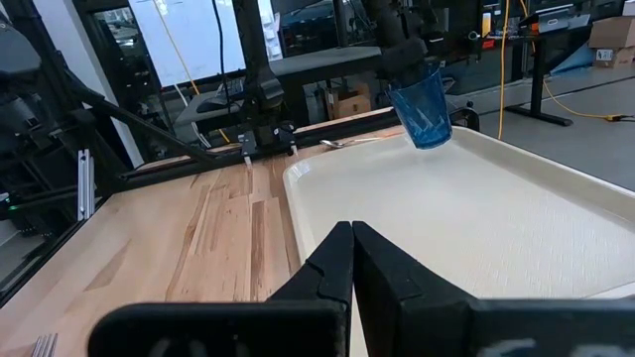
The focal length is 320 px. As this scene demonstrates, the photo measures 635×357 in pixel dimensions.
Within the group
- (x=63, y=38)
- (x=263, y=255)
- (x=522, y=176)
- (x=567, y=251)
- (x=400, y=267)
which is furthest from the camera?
(x=63, y=38)

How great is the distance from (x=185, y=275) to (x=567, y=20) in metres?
3.23

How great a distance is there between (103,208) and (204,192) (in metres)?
0.21

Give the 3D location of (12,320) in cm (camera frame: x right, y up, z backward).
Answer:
(-36.3, -16.6, -37.0)

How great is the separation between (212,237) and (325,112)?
10.484 ft

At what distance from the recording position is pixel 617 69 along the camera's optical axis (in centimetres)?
389.2

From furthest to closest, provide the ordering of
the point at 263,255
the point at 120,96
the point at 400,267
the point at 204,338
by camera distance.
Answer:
the point at 120,96 → the point at 263,255 → the point at 400,267 → the point at 204,338

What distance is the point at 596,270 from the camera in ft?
0.95

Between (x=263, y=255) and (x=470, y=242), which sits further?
(x=263, y=255)

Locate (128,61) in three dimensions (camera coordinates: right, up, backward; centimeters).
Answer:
(-186.8, 110.5, -302.5)

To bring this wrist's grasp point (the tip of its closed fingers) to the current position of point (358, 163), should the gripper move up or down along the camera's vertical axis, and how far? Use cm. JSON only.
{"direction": "up", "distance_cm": 4.7}

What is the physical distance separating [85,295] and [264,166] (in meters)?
0.37

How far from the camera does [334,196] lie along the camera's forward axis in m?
0.50

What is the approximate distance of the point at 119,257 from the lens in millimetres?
452

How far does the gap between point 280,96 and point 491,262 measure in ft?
1.74

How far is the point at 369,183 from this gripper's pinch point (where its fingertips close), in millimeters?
415

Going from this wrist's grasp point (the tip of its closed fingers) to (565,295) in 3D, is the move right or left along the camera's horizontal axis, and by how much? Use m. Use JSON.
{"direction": "right", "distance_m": 0.194}

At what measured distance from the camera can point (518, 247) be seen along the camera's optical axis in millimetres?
332

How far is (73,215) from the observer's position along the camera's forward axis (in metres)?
0.67

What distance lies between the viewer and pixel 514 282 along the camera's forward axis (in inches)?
11.53

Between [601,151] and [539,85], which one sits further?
[539,85]

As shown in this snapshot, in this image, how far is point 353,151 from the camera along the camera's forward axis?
630 mm

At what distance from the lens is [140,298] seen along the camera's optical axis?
0.36 meters

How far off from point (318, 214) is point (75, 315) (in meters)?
0.31

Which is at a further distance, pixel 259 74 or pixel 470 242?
pixel 259 74

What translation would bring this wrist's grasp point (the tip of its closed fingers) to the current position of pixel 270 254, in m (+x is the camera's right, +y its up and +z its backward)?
(-0.078, -0.076, -0.290)

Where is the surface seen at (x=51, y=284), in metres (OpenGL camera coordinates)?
(-0.365, -0.142, -0.424)
